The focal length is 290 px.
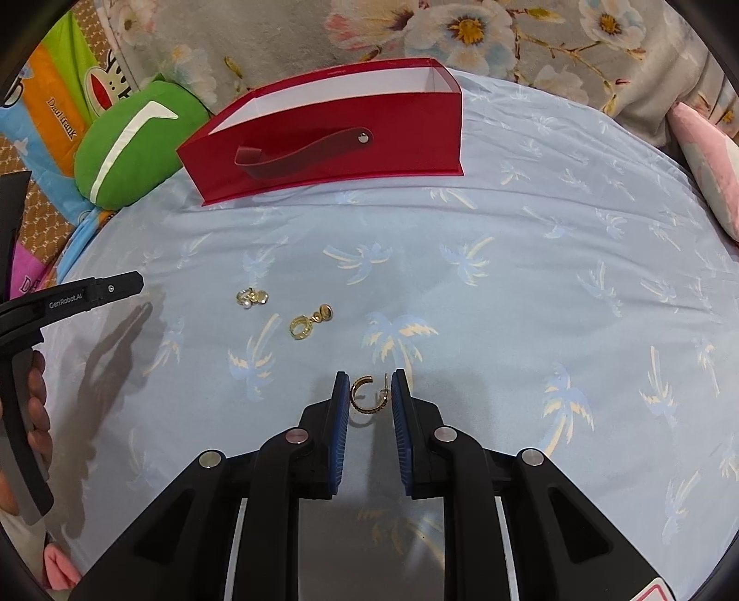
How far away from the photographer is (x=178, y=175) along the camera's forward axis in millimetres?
435

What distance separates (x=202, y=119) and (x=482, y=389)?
73.5 cm

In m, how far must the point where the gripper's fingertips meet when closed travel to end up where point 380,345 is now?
0.036

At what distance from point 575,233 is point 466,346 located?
6.19 inches

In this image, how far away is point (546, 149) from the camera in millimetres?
296

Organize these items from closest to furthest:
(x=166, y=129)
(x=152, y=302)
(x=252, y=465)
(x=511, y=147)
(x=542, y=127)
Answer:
(x=252, y=465), (x=152, y=302), (x=511, y=147), (x=542, y=127), (x=166, y=129)

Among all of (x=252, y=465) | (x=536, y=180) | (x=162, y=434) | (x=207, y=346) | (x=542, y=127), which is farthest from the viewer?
(x=542, y=127)

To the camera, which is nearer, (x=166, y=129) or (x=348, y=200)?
(x=348, y=200)

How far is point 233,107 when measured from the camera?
1.107 ft

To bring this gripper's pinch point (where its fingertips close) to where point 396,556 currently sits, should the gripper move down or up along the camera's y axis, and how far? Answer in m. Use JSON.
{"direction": "down", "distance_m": 0.072}

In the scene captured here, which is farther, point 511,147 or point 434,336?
point 511,147

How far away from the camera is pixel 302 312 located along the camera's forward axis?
18.2 centimetres

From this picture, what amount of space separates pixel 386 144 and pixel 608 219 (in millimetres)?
239

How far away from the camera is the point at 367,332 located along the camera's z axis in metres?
0.167

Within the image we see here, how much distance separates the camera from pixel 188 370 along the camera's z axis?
166 mm

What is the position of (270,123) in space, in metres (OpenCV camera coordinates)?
(-0.100, -0.186, 0.228)

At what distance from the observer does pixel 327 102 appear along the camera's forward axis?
8.28 inches

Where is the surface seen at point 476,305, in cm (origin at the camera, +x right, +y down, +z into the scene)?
(6.4, -0.3, 16.7)

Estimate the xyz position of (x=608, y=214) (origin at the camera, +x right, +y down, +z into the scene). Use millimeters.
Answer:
(246, -99, 208)

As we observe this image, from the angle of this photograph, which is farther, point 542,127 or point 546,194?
point 542,127

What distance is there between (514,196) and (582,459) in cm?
22.8

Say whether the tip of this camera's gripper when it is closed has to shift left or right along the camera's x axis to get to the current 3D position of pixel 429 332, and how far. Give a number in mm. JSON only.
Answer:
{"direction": "right", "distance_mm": 32}

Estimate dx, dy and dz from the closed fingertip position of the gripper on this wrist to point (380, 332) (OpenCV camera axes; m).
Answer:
(0.004, -0.024, 0.036)

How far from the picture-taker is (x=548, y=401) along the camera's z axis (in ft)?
0.408

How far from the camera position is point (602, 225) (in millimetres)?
199

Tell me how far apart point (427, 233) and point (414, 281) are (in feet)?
0.163
